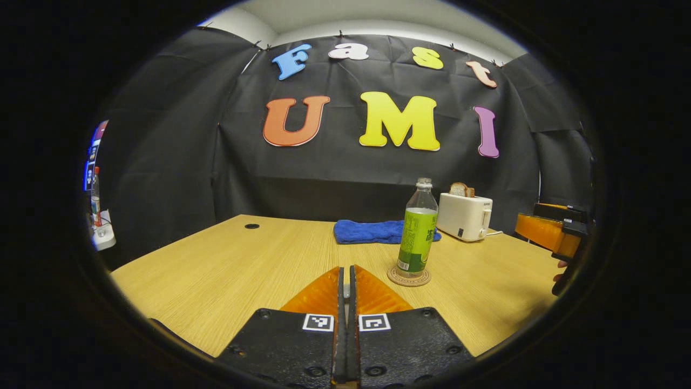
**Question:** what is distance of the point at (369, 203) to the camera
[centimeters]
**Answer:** Somewhere near 67.9 cm.

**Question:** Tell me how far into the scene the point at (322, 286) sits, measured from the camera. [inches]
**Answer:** Depth: 4.4 in.

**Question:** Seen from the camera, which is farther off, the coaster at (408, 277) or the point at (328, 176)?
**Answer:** The farther one is the point at (328, 176).

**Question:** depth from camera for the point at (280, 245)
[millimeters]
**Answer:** Maybe 428 mm.

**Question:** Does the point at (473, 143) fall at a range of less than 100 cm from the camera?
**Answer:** Yes.

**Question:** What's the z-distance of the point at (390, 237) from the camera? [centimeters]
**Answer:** It's roughly 48.8 cm from the lens.

